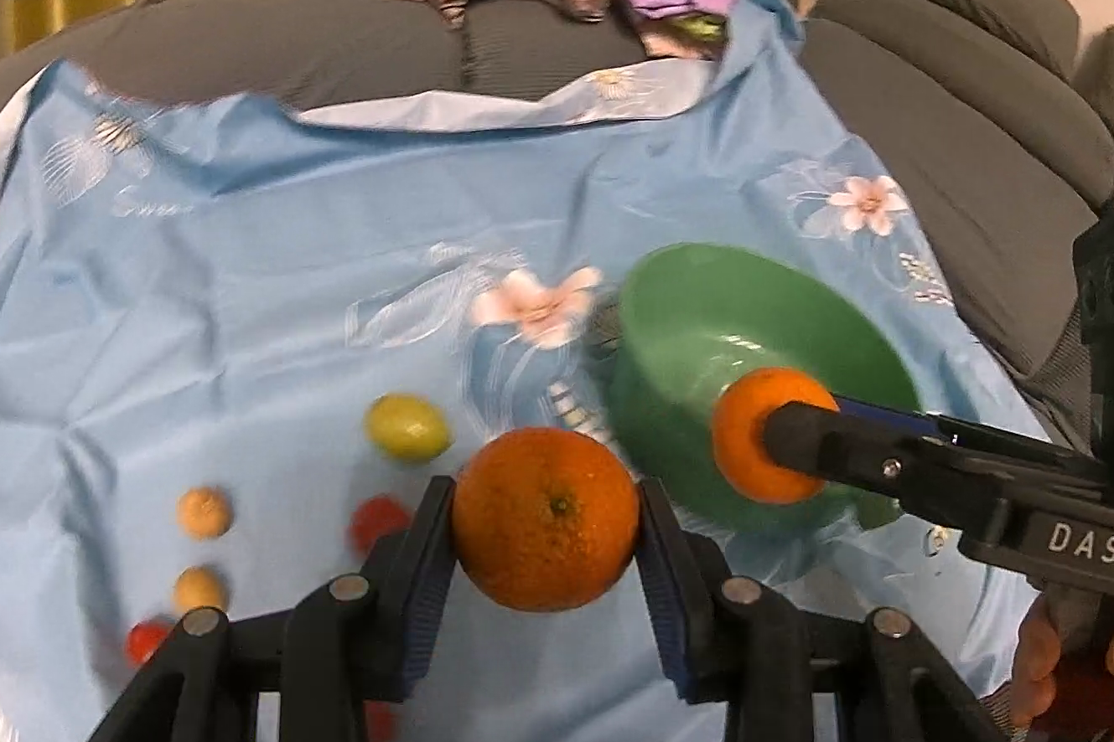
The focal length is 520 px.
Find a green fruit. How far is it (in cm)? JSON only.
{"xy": [404, 425], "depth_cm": 25.4}
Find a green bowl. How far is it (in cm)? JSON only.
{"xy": [707, 316], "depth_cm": 36.7}
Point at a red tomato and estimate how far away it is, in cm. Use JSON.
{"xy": [380, 516], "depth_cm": 21.9}
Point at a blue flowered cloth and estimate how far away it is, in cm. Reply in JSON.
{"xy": [171, 301], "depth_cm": 27.3}
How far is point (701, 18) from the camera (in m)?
0.58
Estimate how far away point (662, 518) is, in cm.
10.0
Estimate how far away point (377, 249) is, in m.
0.39
